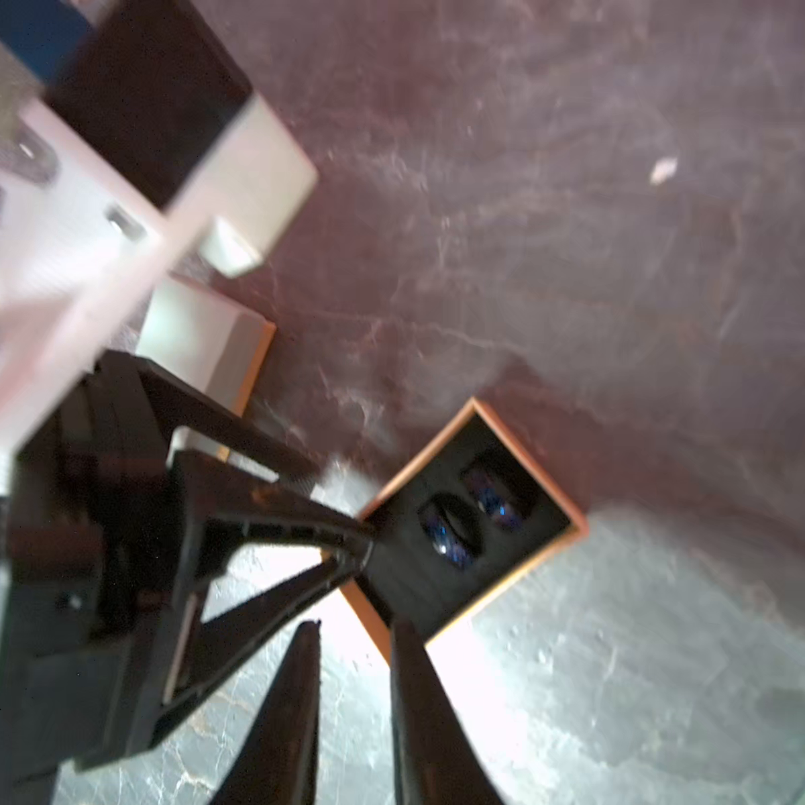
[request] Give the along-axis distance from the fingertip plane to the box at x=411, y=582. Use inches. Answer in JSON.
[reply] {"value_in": 2.0}
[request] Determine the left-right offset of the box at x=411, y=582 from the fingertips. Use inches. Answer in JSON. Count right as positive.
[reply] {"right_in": 0.9}
